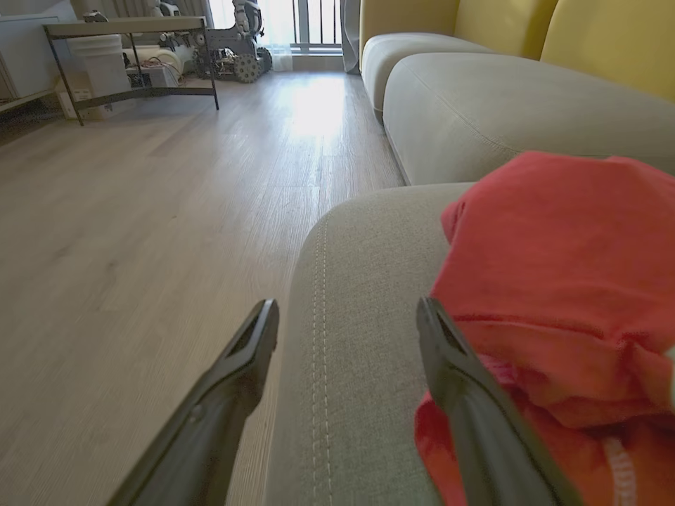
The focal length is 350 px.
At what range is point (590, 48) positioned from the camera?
3.299 ft

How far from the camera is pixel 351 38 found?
296.2cm

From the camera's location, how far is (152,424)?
51.7cm

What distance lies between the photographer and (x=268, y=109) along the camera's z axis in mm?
2068

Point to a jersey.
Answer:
(584, 280)

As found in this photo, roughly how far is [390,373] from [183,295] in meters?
0.673

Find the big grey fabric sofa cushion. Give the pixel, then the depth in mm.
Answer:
(352,421), 171 mm

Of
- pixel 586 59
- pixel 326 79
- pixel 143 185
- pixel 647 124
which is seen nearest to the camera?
pixel 647 124

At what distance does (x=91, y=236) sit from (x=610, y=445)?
1.139 m

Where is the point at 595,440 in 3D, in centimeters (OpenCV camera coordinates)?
(10.3, 7.5, 13.5)

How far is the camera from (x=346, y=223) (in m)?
0.321

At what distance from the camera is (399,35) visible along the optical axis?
202.4 cm

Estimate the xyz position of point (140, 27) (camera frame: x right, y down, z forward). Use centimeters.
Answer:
(-95.9, -110.0, 168.9)

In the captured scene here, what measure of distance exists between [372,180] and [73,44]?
1702 millimetres

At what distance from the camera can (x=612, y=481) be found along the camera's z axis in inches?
4.94

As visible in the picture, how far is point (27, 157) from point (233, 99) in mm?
1207

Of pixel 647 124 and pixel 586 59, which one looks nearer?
pixel 647 124

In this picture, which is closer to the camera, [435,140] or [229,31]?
[435,140]

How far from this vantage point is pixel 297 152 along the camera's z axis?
146.6cm
